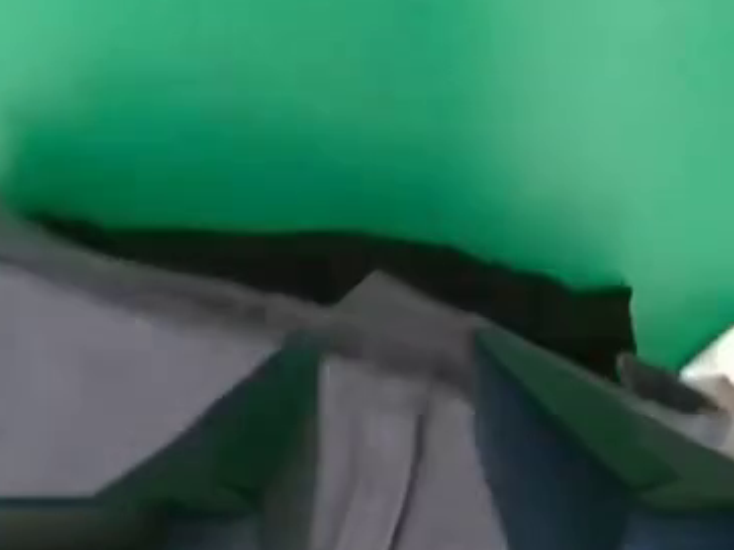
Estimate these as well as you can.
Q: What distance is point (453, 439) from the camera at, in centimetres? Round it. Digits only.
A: 17
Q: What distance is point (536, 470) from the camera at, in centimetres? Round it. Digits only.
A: 8
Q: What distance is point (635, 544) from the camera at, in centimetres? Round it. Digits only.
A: 6
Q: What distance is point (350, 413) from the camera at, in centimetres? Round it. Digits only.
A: 17
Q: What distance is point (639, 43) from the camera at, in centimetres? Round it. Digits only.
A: 22
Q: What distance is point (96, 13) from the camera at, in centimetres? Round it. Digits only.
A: 23
